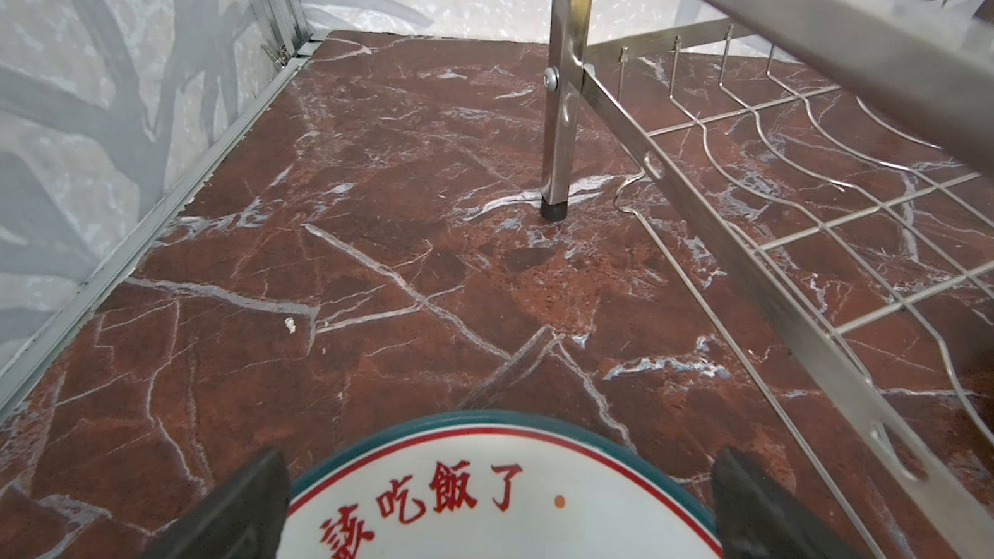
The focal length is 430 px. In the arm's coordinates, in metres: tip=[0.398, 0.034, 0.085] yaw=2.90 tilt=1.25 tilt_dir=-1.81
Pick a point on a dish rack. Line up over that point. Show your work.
Dish rack: pixel (955, 86)
Going straight down, the gripper lands at: (499, 541)
Offset right in the image: about 0.071 m
Offset up in the image: about 0.030 m
Image right, in the arm's axes = (cos(yaw), sin(yaw)) = (cos(2.90), sin(2.90)) = (-0.971, 0.239)
Image up, in the arm's axes = (-sin(yaw), cos(yaw)) = (-0.239, -0.971)
Move = offset right * image right + offset up * image up = 0.071 * (-0.971, 0.239) + 0.030 * (-0.239, -0.971) = (-0.076, -0.012) m
Goal = tip + move = (0.398, 0.034) + (-0.076, -0.012) = (0.322, 0.022) m
Distance to move = sqrt((-0.076)^2 + (-0.012)^2) = 0.077 m
Already lined up (within 0.02 m)? 0.077 >= 0.02, so no
